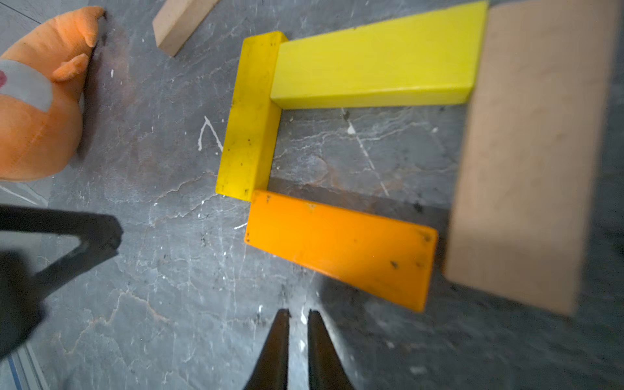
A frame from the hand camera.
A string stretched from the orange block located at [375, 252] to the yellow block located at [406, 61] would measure 7.1 centimetres.
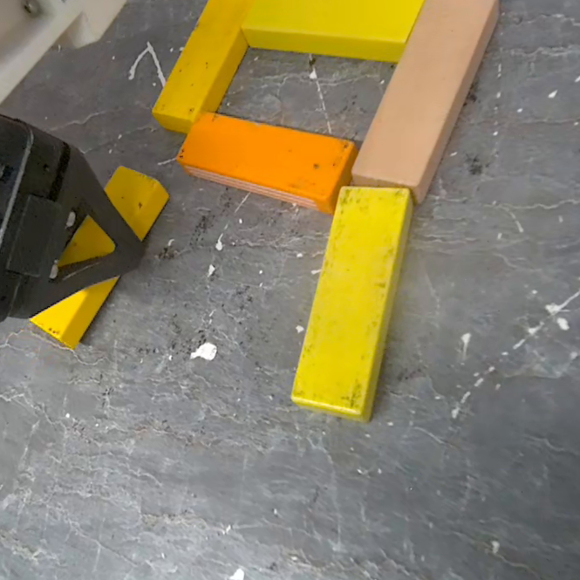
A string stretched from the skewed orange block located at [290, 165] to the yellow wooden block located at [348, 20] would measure 7.4 centimetres.
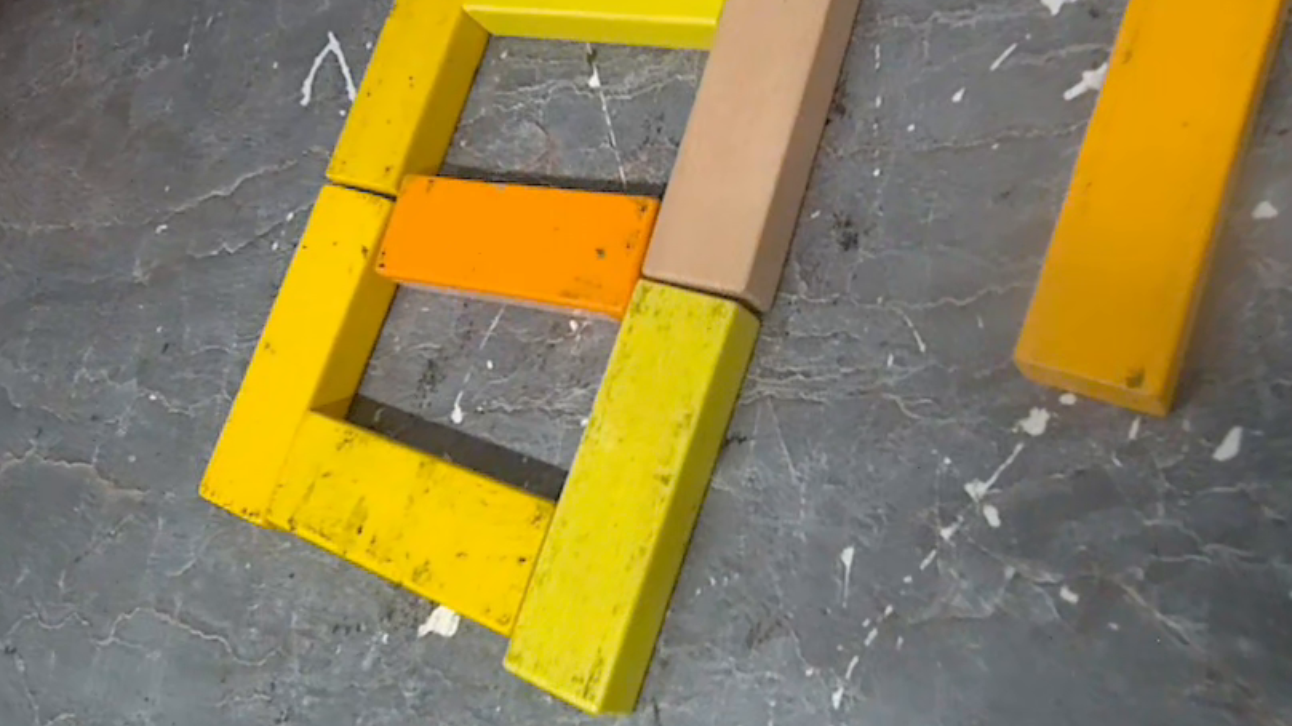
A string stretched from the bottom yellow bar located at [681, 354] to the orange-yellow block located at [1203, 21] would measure 12.9 centimetres.
